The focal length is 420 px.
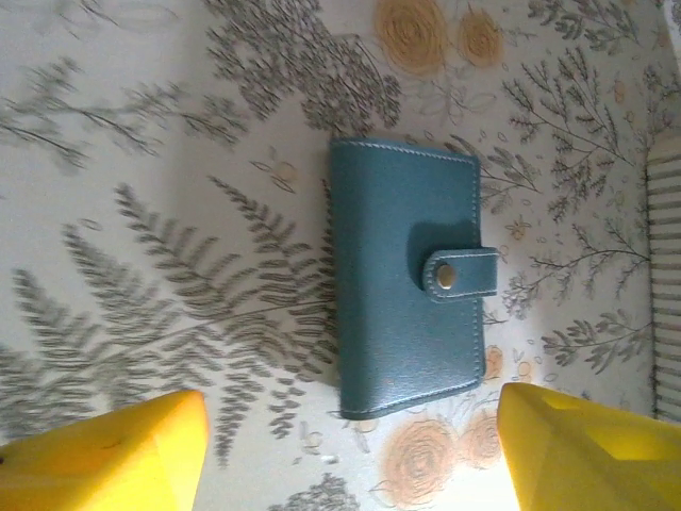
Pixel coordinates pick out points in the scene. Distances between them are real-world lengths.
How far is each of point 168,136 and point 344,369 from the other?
103 millimetres

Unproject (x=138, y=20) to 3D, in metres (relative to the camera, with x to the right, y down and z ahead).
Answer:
(-0.068, -0.077, 0.135)

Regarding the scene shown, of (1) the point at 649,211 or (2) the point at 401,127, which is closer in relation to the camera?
(2) the point at 401,127

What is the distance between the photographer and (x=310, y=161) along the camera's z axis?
163mm

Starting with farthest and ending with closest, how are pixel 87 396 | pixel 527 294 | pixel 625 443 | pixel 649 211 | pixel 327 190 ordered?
pixel 649 211
pixel 527 294
pixel 327 190
pixel 87 396
pixel 625 443

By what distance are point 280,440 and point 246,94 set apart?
5.11 inches

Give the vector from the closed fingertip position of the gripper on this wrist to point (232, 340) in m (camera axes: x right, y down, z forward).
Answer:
(-0.042, -0.004, 0.055)

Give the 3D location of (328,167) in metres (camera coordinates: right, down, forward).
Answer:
(-0.006, -0.035, 0.166)

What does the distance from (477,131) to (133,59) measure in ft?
0.496

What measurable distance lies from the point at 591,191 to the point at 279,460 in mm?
226

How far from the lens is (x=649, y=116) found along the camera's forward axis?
0.902 feet

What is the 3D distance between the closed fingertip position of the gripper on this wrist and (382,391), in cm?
6.3

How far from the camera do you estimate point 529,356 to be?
0.722 feet

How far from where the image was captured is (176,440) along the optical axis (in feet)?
0.263

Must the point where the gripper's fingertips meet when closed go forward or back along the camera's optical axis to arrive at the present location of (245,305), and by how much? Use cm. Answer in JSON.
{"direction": "forward", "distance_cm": 5.7}

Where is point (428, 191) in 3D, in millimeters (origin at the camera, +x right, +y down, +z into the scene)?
(34, -26, 169)

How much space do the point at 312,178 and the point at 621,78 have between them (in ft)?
0.750

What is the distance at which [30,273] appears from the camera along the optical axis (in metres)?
0.122

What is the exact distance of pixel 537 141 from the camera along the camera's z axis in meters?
0.224

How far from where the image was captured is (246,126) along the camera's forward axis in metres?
0.151

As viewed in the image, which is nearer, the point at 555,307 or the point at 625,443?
the point at 625,443

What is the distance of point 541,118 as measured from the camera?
0.738 ft

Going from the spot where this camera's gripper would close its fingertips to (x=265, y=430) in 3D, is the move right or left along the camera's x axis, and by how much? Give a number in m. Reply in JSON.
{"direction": "left", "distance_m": 0.031}

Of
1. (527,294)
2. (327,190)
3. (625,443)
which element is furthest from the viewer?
(527,294)

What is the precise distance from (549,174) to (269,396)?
0.614 ft

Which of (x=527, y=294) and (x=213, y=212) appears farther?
(x=527, y=294)

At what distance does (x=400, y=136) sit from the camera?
182mm
